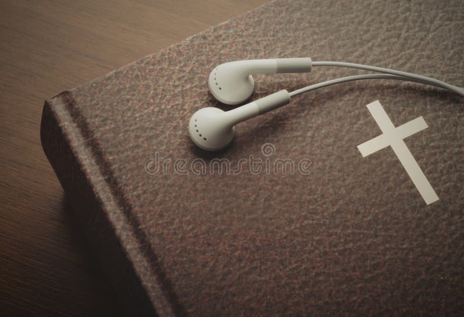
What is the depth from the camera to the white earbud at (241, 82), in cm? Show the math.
Edge pixels: (208, 83), (311, 70)
Actual size across the line of sight ≈ 3.6 cm
Size in pixels = √((311 − 208)² + (83 − 70)²) = 104 px
Focal length ≈ 920 px
Depth = focal length × actual size ÷ size in pixels = 920 × 3.6 ÷ 104 = 31.8 cm
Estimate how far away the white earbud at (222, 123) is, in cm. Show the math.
Edge pixels: (188, 125), (289, 102)
Actual size across the line of sight ≈ 3.5 cm
Size in pixels = √((289 − 188)² + (125 − 102)²) = 104 px
Depth = focal length × actual size ÷ size in pixels = 920 × 3.5 ÷ 104 = 31.0 cm
